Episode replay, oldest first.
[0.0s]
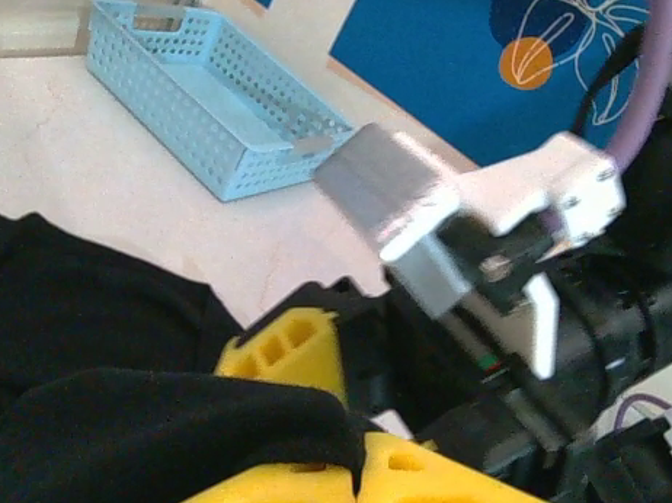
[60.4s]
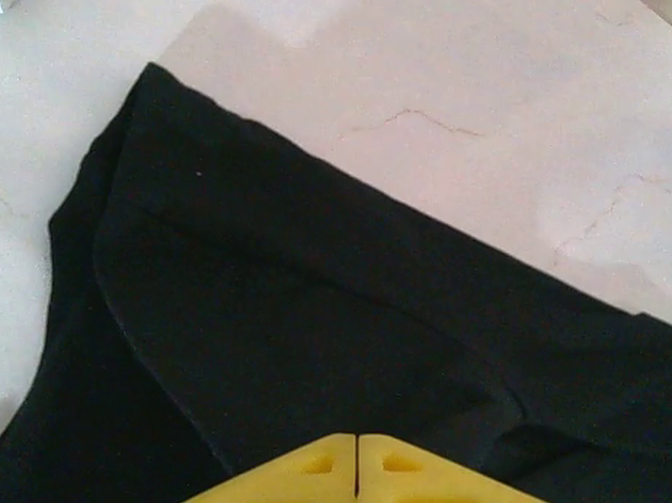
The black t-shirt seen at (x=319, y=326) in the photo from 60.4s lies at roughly 29.5 cm from the camera.
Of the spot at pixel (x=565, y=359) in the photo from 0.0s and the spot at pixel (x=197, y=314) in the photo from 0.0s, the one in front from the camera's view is the spot at pixel (x=565, y=359) in the photo from 0.0s.
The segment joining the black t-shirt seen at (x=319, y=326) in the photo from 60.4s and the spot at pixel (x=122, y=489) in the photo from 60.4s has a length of 11.5 cm.
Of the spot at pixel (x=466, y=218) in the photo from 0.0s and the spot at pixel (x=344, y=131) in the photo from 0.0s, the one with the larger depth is the spot at pixel (x=344, y=131) in the photo from 0.0s.
